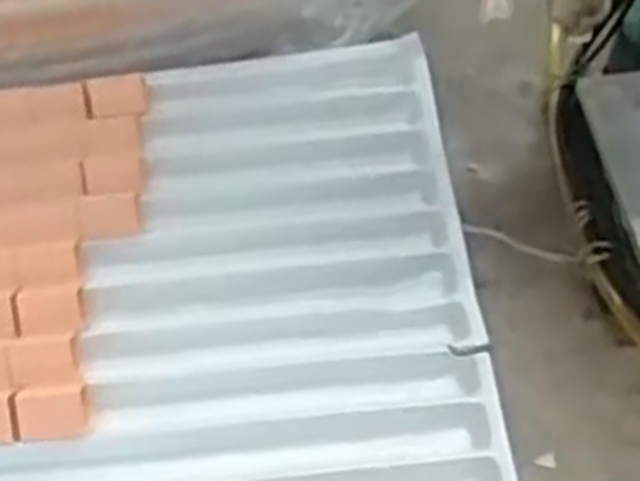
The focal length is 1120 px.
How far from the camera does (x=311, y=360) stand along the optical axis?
1.759ft

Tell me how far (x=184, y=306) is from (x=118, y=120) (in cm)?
12.9

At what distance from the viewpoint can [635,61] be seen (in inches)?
24.30

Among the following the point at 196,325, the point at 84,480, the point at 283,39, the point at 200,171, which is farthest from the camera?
the point at 283,39

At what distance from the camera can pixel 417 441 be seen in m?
0.504

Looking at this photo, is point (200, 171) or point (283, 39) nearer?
point (200, 171)

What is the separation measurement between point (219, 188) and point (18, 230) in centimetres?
10.8

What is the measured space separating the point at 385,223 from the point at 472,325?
0.077 metres

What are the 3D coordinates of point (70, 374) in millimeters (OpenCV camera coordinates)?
(-118, 63, 522)

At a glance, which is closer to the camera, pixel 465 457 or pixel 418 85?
pixel 465 457

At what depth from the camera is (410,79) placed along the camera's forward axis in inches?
25.02

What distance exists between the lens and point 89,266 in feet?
1.844

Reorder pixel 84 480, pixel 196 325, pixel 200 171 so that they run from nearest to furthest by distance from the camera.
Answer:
pixel 84 480 < pixel 196 325 < pixel 200 171

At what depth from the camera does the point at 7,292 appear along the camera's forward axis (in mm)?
552

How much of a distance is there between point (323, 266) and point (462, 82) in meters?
0.157

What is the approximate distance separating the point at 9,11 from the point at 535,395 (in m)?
0.349

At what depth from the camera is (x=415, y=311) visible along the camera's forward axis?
55.2 cm

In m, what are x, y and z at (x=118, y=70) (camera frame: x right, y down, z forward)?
(-0.117, -0.098, 0.660)

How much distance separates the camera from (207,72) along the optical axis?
659 mm

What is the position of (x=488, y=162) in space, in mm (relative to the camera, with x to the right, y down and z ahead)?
(92, -42, 623)

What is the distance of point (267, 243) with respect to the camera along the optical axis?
580mm

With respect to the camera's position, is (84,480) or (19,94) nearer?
(84,480)

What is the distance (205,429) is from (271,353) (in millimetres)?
54
